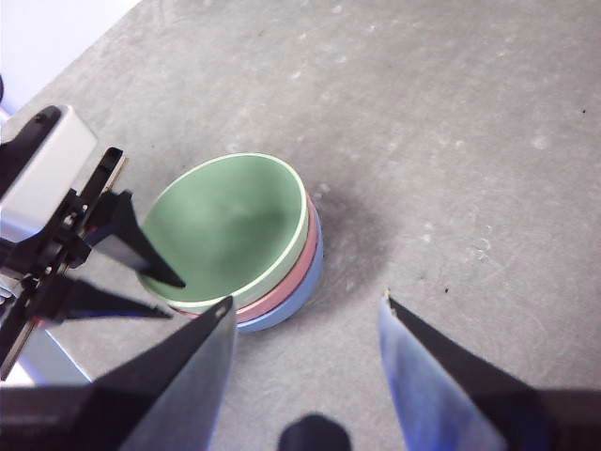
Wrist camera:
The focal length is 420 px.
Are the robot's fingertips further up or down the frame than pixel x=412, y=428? up
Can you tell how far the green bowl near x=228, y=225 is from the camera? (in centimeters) ~42.1 cm
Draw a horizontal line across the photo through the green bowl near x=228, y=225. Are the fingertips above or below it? below
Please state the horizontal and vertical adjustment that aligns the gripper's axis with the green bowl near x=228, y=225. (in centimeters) left: 7.8 cm and down: 8.1 cm
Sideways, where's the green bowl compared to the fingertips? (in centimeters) left: 7.8 cm
